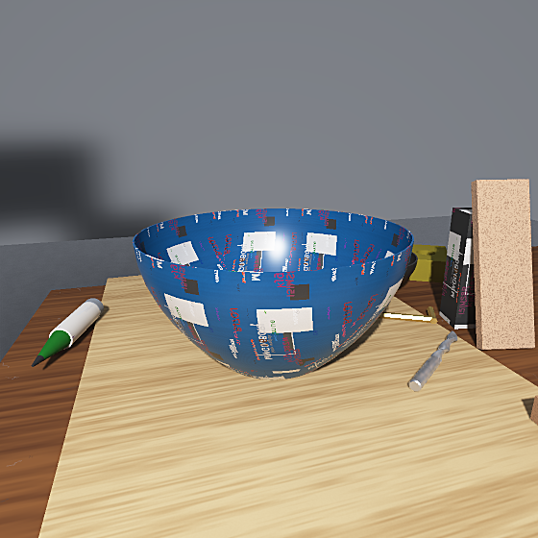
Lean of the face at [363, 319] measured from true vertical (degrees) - 26 deg
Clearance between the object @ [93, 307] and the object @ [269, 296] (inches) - 3.5 inches
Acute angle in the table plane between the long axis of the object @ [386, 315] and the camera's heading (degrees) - 75 deg
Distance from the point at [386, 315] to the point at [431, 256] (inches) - 6.1 inches
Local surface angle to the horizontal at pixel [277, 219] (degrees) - 83 deg
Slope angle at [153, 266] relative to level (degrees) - 85 deg
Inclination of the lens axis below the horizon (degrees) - 18 deg
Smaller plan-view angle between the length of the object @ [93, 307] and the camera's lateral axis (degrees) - 90 deg
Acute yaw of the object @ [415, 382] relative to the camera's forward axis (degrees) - 39 deg
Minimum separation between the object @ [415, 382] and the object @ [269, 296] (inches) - 1.7 inches
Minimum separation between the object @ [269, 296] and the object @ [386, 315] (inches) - 1.5 inches
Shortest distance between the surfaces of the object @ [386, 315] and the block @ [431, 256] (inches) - 3.8 inches
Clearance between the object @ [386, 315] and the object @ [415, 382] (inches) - 1.2 inches
